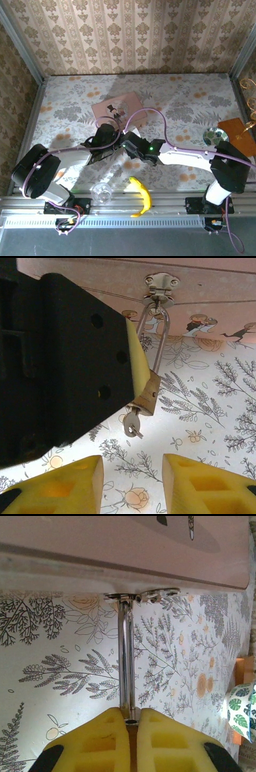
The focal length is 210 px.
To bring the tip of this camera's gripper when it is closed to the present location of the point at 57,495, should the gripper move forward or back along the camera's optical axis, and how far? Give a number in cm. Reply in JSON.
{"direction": "back", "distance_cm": 2.0}

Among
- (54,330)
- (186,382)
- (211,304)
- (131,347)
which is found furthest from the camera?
(186,382)

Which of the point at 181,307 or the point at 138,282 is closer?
the point at 138,282

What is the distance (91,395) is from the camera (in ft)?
0.247

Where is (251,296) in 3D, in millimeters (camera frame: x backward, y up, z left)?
(-139, 61, -84)

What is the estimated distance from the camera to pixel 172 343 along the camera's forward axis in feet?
0.669

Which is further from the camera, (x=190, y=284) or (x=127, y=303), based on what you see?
(x=127, y=303)

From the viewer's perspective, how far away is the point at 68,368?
7.0 cm

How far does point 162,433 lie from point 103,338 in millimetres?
124

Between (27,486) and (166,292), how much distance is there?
0.439 feet

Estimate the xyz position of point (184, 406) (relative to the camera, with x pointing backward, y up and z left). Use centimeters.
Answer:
(-18.8, -1.9, -5.2)

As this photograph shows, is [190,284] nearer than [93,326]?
No

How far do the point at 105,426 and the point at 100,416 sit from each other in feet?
0.358

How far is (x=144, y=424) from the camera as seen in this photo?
0.184 metres

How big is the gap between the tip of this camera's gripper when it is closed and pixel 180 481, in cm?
3.1

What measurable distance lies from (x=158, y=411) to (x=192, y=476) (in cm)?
11.8

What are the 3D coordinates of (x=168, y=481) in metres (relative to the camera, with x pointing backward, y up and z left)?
(-0.081, -0.037, -0.016)

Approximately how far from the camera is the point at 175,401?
0.190 m

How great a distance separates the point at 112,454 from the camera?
0.580 feet

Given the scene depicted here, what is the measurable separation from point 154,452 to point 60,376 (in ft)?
0.435

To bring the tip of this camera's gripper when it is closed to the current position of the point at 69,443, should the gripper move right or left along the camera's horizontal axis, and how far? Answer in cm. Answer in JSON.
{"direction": "left", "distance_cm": 2.2}

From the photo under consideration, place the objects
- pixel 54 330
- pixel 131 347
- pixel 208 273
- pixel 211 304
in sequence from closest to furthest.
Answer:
pixel 54 330 < pixel 131 347 < pixel 208 273 < pixel 211 304

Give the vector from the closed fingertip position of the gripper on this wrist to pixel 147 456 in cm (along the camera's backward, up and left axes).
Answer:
(-8.4, -2.4, -1.5)

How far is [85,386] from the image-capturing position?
7.4 cm

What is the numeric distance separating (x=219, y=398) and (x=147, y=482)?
0.325ft

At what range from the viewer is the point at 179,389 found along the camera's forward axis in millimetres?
193

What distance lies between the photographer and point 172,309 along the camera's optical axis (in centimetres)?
16.2
